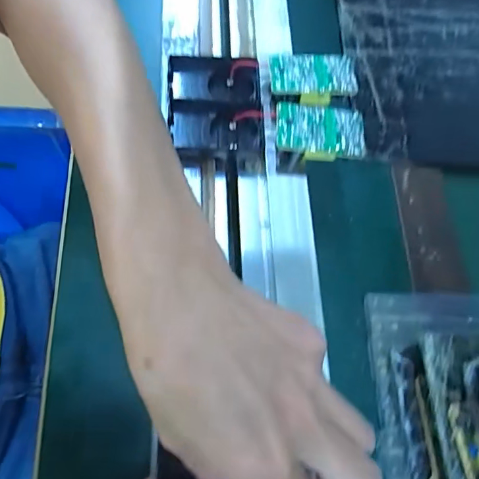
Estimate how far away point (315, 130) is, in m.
0.303
